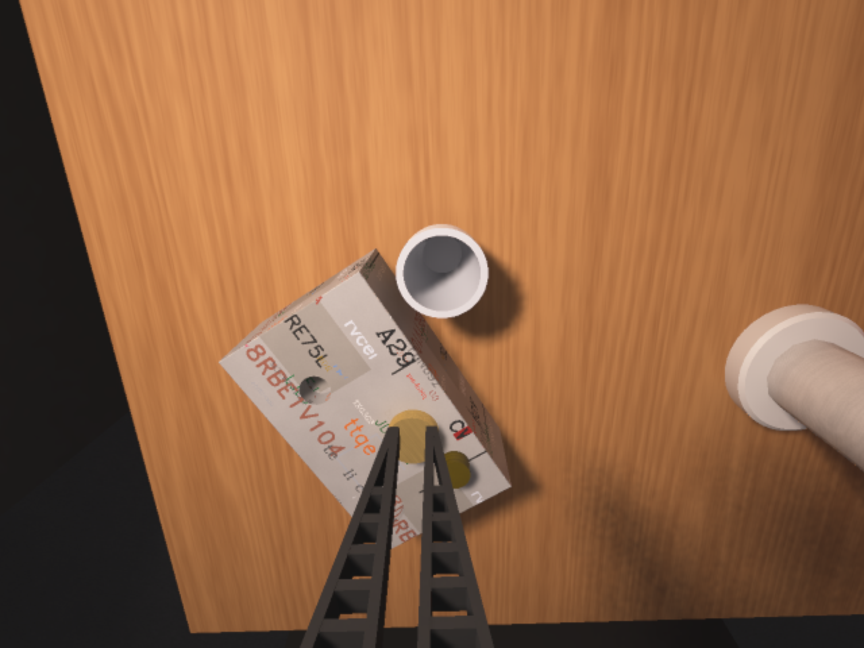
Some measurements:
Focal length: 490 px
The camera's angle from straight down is 19 degrees.
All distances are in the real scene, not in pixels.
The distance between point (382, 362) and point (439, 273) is 8.1 centimetres.
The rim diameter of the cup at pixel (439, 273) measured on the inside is 4.2 centimetres.
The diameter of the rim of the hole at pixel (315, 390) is 1.8 centimetres.
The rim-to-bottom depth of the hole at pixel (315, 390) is 1.4 centimetres.
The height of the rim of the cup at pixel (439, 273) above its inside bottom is 5.7 centimetres.
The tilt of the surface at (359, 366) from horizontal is 0 degrees.
